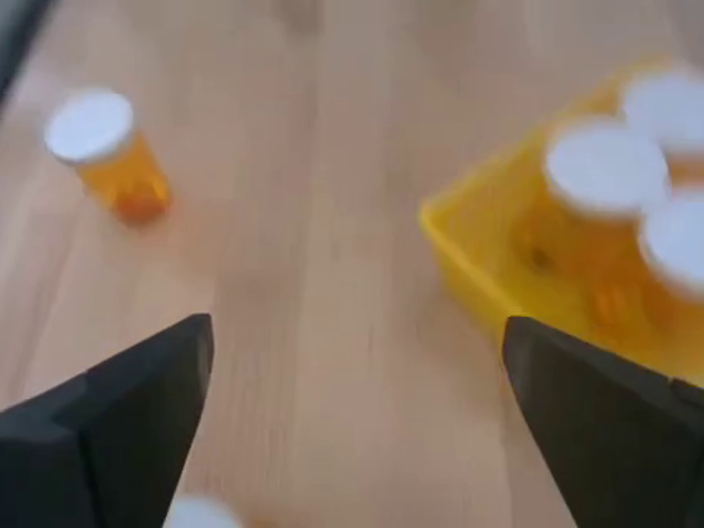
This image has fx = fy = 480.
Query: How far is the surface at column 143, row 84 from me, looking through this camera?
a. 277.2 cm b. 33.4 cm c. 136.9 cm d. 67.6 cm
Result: b.
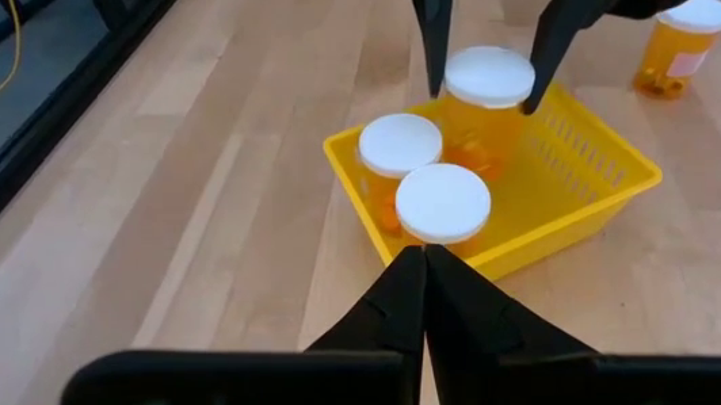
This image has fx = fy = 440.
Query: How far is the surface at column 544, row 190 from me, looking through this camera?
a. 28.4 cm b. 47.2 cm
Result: a.
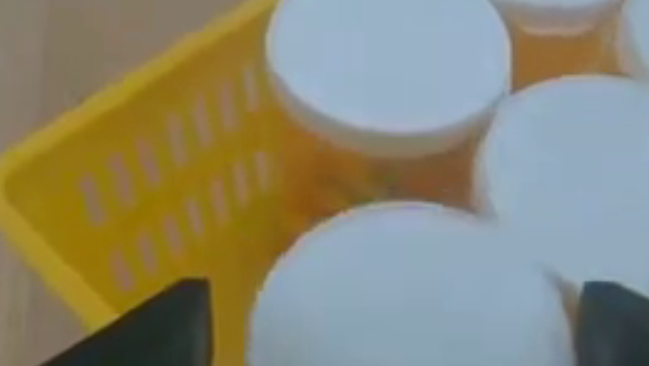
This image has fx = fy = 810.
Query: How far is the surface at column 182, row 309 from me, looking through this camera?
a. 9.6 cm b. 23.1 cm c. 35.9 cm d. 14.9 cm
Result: a.
